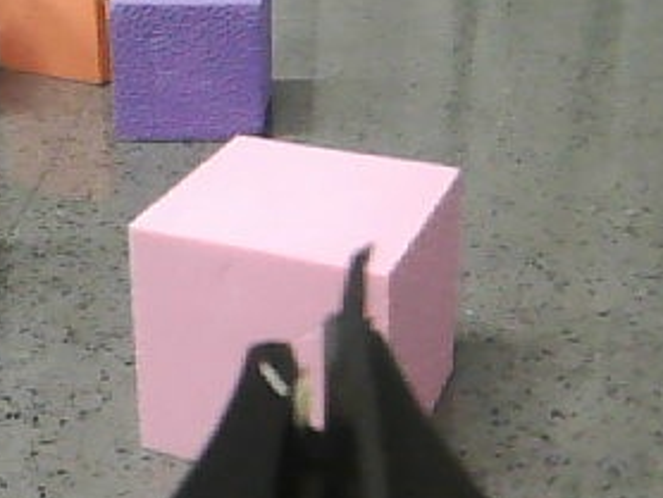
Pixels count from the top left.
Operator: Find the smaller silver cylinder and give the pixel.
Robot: not in view
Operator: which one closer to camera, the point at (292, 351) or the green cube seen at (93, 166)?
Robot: not found
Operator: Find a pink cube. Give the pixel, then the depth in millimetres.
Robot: (294, 289), 253 millimeters
